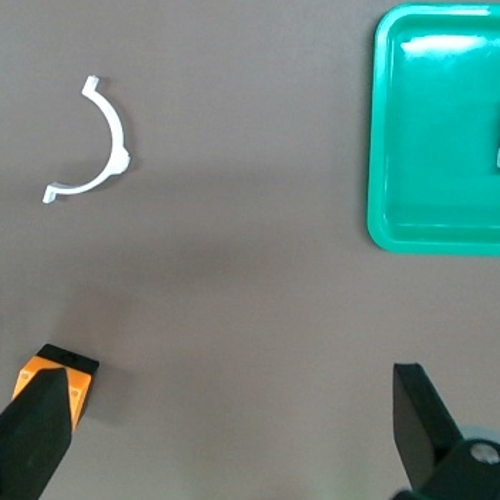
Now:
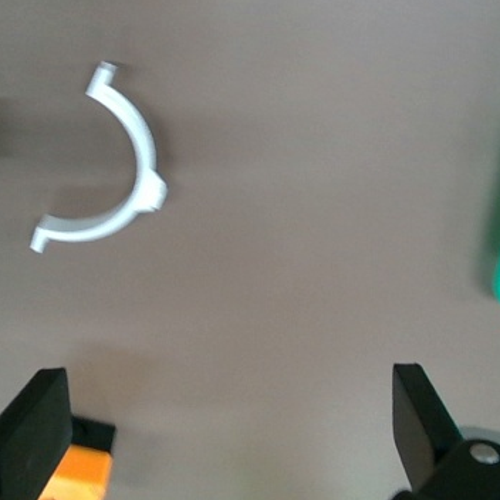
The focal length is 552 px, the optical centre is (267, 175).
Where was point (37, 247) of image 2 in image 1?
[46, 200]
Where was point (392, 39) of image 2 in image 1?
[271, 54]
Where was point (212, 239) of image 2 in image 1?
[164, 198]
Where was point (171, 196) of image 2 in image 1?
[135, 165]
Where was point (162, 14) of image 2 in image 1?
[128, 46]
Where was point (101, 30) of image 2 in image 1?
[92, 57]
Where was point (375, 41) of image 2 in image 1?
[260, 56]
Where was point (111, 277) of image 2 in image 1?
[96, 230]
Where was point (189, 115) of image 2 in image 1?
[146, 109]
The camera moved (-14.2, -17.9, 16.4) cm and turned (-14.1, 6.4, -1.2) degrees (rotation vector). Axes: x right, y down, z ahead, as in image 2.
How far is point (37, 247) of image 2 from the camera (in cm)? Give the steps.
Same point in image 1: (46, 200)
Lens distortion: small
Corrected for the turn = (46, 200) rotated by (14.1, -6.4, 1.2) degrees = (-34, 54)
Shift in y = 54 - 247 = -193 px
Pixels from centre = 54 - 175 = -121 px
Depth = (focal length · move down - pixels from centre · move ahead) / shift = (552 · (-17.9) - (-121) · 16.4) / (-193) = (-9880.8 - (-1984.4)) / (-193) = -7896.4 / (-193) = 40.9 cm
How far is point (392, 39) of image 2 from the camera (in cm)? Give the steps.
Same point in image 1: (271, 54)
Lens distortion: small
Corrected for the turn = (271, 54) rotated by (14.1, -6.4, 1.2) degrees = (211, -102)
Shift in x = 211 - 392 = -181 px
Pixels from centre = 211 - 267 = -56 px
Depth = (focal length · move right - pixels from centre · move ahead) / shift = (552 · (-14.2) - (-56) · 16.4) / (-181) = (-7838.4 - (-918.4)) / (-181) = -6920 / (-181) = 38.2 cm
